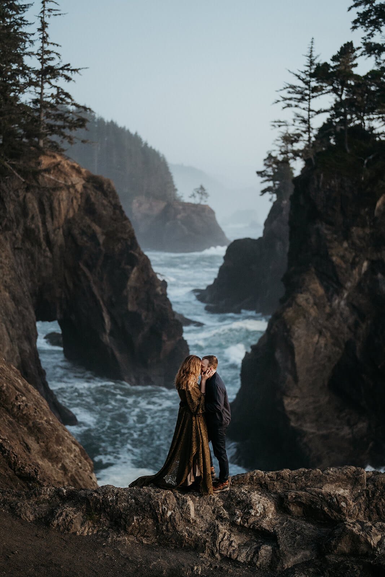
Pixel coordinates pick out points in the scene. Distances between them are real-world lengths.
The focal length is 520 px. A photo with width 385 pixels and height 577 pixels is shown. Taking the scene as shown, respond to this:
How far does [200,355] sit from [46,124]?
70.1 ft

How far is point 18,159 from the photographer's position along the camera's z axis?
87.4 feet

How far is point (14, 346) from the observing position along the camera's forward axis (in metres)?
21.1

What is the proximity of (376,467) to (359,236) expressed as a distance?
1112 cm

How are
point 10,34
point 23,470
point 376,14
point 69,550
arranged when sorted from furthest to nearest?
point 376,14 > point 10,34 > point 23,470 > point 69,550

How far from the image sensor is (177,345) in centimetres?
3694

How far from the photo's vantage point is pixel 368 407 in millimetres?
24766

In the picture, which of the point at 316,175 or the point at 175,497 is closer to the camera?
the point at 175,497

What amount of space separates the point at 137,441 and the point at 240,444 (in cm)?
547

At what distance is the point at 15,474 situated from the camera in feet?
29.9

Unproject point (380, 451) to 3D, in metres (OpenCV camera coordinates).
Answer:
(8.86, 7.70, 24.28)

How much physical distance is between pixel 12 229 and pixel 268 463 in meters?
17.0

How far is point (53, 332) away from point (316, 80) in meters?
28.3

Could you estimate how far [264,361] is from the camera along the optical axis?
27.1 meters

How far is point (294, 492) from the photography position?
793 centimetres

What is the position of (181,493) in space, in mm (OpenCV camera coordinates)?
(-167, 3071, 7699)

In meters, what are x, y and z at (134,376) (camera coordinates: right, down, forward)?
(-4.00, 6.03, 35.22)

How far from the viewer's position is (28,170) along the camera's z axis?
2411 cm

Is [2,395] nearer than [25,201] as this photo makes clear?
Yes

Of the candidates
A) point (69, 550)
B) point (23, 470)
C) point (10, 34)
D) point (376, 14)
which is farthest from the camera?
point (376, 14)

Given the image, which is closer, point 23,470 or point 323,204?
point 23,470

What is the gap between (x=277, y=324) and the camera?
25094 mm

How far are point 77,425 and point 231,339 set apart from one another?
20635 millimetres
